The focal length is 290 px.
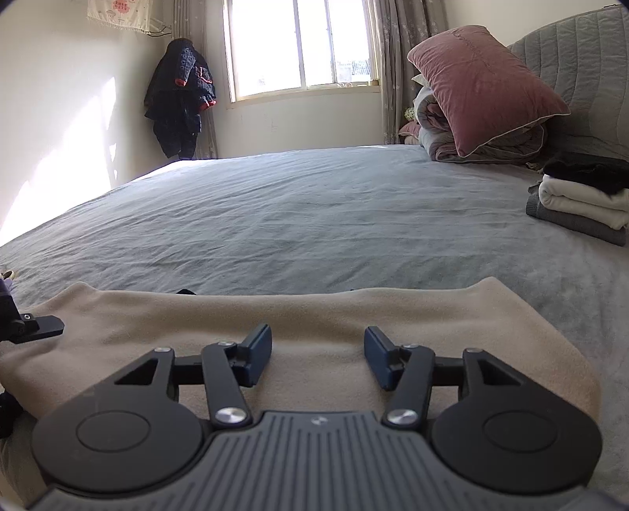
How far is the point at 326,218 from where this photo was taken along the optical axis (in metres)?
0.440

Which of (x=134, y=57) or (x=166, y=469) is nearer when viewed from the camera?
(x=166, y=469)

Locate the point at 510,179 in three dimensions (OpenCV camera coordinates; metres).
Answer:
(0.481, -0.202, 0.592)

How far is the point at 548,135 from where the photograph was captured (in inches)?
30.50

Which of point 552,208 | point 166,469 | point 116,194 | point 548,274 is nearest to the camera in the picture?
point 166,469

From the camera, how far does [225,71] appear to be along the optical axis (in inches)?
89.56

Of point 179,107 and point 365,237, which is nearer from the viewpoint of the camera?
point 365,237

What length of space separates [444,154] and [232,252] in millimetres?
865

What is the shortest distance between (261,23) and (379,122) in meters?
1.551

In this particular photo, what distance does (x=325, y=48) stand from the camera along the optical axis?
2230 mm

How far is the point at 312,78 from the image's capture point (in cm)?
237.5

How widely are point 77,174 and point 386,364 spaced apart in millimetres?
2255

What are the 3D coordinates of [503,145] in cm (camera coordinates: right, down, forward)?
(66.9, -41.5, 83.5)

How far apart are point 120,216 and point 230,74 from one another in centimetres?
237.0

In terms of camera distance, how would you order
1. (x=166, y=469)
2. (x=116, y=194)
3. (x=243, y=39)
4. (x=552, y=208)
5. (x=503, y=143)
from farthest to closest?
(x=243, y=39) > (x=116, y=194) > (x=503, y=143) > (x=552, y=208) > (x=166, y=469)

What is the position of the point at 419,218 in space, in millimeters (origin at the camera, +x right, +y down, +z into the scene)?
(151, -62, 412)

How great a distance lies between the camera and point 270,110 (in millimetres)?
2426

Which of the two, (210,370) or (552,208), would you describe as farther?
(552,208)

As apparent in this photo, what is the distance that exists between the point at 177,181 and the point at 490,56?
125.1 cm

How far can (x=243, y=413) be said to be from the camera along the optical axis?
61mm

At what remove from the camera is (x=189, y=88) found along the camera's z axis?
203.0cm

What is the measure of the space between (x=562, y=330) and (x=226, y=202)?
2.019ft

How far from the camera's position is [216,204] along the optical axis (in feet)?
1.946
